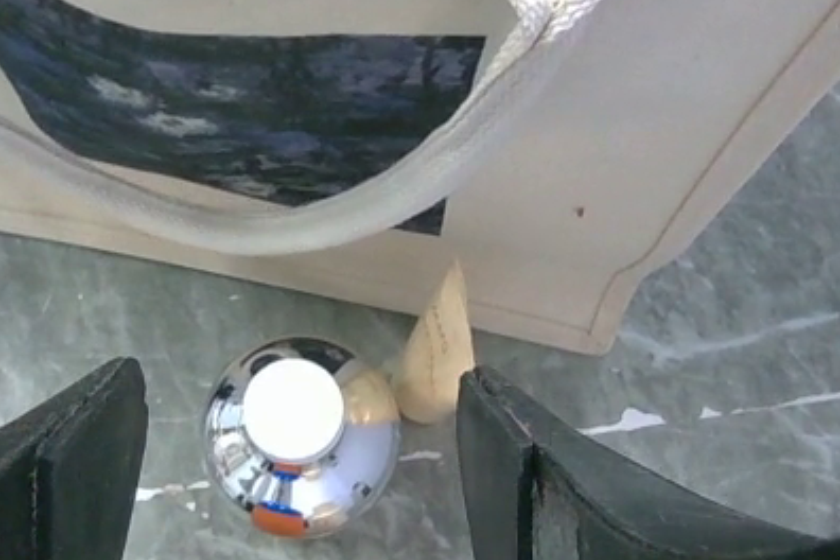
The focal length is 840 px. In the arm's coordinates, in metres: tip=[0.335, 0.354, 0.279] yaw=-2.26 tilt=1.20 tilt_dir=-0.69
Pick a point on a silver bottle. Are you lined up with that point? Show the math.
Silver bottle: pixel (302, 416)
Where the gripper would land if lowered straight down: (324, 442)
Offset right in the image ≈ -0.007 m
Offset up in the image ≈ 0.007 m
Image right, in the arm's axes = (cos(yaw), sin(yaw)) = (cos(-2.26), sin(-2.26)) = (-0.636, -0.772)
Image up, in the arm's axes = (-sin(yaw), cos(yaw)) = (0.772, -0.636)
Move = offset right * image right + offset up * image up = -0.007 * (-0.636, -0.772) + 0.007 * (0.772, -0.636) = (0.010, 0.001) m
Goal = tip + move = (0.335, 0.354) + (0.010, 0.001) = (0.345, 0.355) m
Distance to move = sqrt(0.010^2 + 0.001^2) = 0.010 m
Lined up (within 0.02 m)? 0.010 < 0.02, so yes
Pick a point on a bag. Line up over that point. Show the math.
Bag: pixel (179, 51)
Where the gripper would land if lowered straight down: (324, 442)
Offset right in the image ≈ -0.038 m
Offset up in the image ≈ 0.095 m
Image right, in the arm's axes = (cos(yaw), sin(yaw)) = (cos(-2.26), sin(-2.26)) = (-0.636, -0.772)
Image up, in the arm's axes = (-sin(yaw), cos(yaw)) = (0.772, -0.636)
Move = offset right * image right + offset up * image up = -0.038 * (-0.636, -0.772) + 0.095 * (0.772, -0.636) = (0.098, -0.031) m
Goal = tip + move = (0.335, 0.354) + (0.098, -0.031) = (0.433, 0.323) m
Distance to move = sqrt(0.098^2 + (-0.031)^2) = 0.103 m
Already lined up (within 0.02 m)? 0.103 >= 0.02, so no
